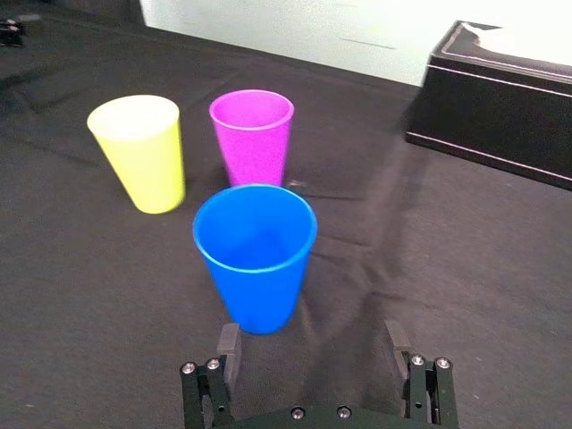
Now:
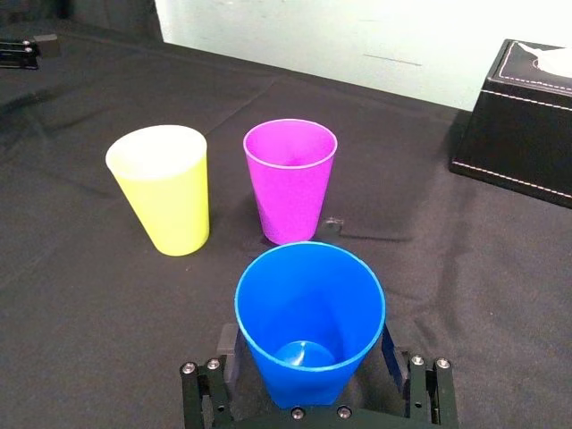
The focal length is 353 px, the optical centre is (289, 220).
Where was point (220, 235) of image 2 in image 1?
[194, 196]
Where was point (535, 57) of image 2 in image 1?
[476, 36]
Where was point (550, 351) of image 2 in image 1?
[473, 284]
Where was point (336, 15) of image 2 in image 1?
[313, 0]
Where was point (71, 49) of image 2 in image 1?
[54, 32]
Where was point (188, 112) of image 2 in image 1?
[167, 91]
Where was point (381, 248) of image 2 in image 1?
[337, 206]
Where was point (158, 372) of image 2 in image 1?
[138, 304]
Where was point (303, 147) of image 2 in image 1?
[267, 115]
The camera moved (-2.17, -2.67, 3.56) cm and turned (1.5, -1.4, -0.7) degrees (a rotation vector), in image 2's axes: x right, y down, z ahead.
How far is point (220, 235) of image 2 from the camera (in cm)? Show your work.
In image 1: (194, 196)
Lens distortion: small
Corrected for the turn = (194, 196) rotated by (-1.5, 1.4, 0.7) degrees = (204, 204)
Disparity in y = 204 - 235 = -31 px
Pixels from centre = 204 - 220 = -16 px
Depth = (focal length · move down - pixels from centre · move ahead) / disparity = (353 · (-2.67) - (-16) · 3.56) / (-31) = (-942.51 - (-56.96)) / (-31) = -885.55 / (-31) = 28.6 cm
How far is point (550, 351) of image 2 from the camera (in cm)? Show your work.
In image 1: (473, 284)
Lens distortion: small
Corrected for the turn = (473, 284) rotated by (-1.5, 1.4, 0.7) degrees = (484, 297)
Disparity in x = 484 - 550 = -66 px
Pixels from centre = 484 - 289 = 195 px
Depth = (focal length · move right - pixels from centre · move ahead) / disparity = (353 · (-2.17) - 195 · 3.56) / (-66) = (-766.01 - 694.2) / (-66) = -1460.21 / (-66) = 22.1 cm
